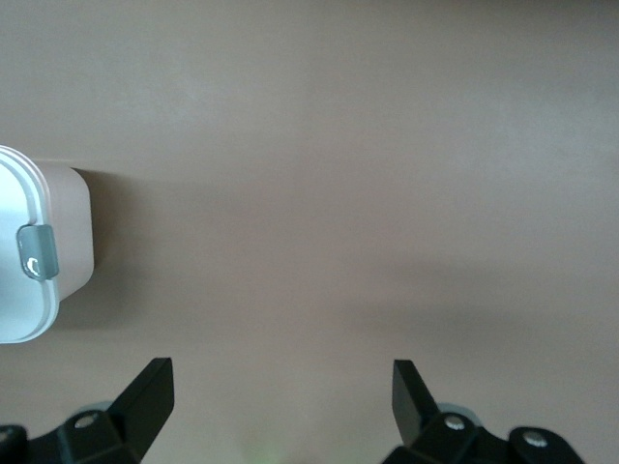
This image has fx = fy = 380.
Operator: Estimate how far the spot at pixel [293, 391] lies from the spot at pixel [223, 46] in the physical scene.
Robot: Around 561 millimeters.
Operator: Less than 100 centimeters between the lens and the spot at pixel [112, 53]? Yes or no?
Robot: Yes.
